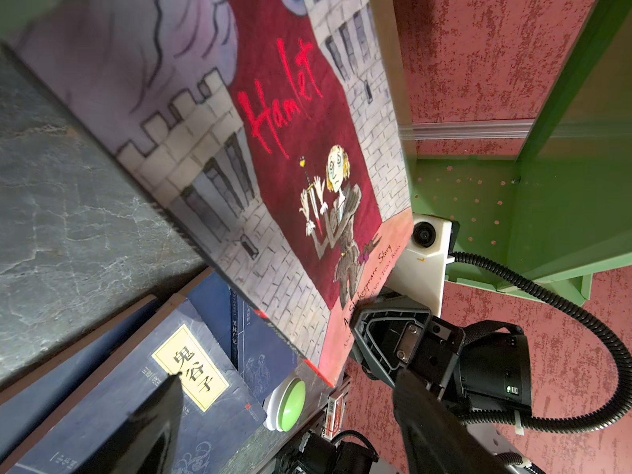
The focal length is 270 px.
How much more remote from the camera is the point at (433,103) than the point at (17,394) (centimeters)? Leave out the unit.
58.2
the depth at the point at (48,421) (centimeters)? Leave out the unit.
14.4
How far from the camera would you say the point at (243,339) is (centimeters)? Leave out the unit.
29.3
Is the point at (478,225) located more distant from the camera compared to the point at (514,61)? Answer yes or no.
No
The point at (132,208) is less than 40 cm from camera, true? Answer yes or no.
Yes
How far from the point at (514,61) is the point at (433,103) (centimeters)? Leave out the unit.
18.4
